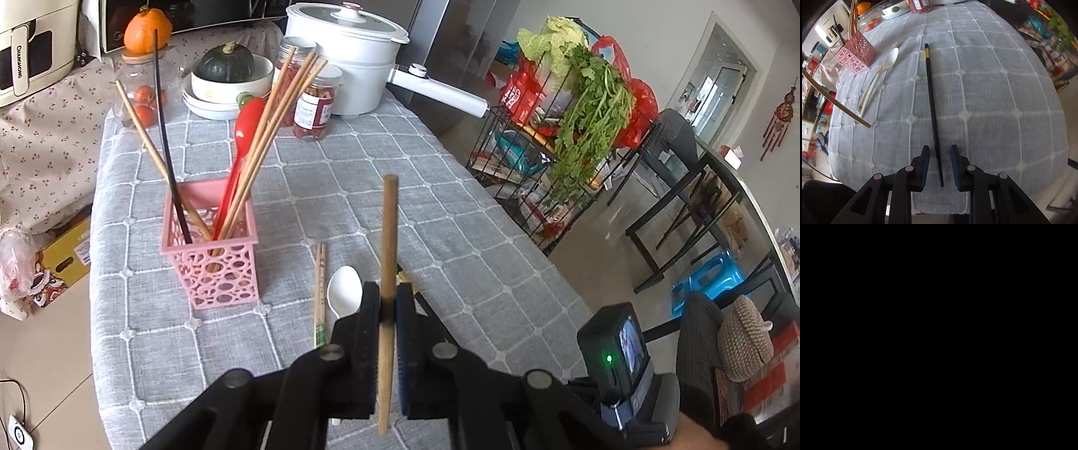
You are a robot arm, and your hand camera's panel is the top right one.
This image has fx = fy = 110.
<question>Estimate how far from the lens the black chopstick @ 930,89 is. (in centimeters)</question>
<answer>Approximately 15.0cm.</answer>
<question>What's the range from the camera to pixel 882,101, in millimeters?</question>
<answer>Approximately 164mm.</answer>
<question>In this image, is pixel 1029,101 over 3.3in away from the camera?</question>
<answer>Yep.</answer>
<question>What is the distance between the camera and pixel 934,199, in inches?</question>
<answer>Approximately 4.6in.</answer>
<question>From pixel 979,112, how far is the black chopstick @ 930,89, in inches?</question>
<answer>Approximately 3.0in.</answer>
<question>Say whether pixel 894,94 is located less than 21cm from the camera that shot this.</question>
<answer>Yep.</answer>
